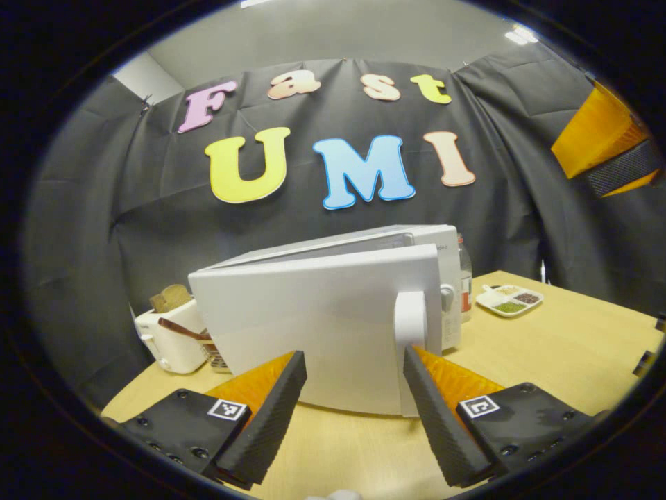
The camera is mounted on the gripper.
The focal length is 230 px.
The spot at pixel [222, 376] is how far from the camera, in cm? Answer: 37.8
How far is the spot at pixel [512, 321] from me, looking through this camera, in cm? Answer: 36.4
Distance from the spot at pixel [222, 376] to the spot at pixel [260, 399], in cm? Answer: 44.2
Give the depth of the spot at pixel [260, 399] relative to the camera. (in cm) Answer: 7.9
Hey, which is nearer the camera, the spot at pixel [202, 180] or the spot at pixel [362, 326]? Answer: spot at pixel [362, 326]
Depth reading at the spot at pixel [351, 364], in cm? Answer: 20.1
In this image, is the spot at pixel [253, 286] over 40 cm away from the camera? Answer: no
